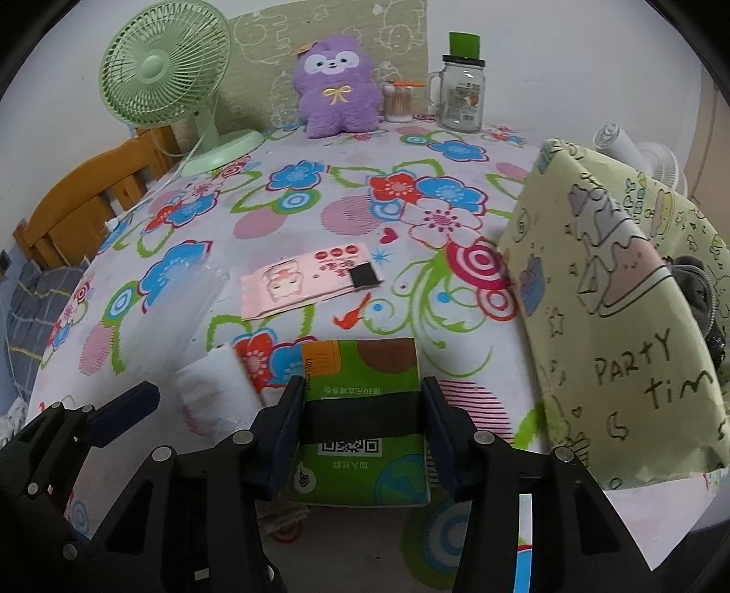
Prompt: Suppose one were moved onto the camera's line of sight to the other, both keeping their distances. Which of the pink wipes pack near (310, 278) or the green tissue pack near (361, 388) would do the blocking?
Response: the green tissue pack

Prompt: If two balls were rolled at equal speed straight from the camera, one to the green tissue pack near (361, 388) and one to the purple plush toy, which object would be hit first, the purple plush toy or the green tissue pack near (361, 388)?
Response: the green tissue pack

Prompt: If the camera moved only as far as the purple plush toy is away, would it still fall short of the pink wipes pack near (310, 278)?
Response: no

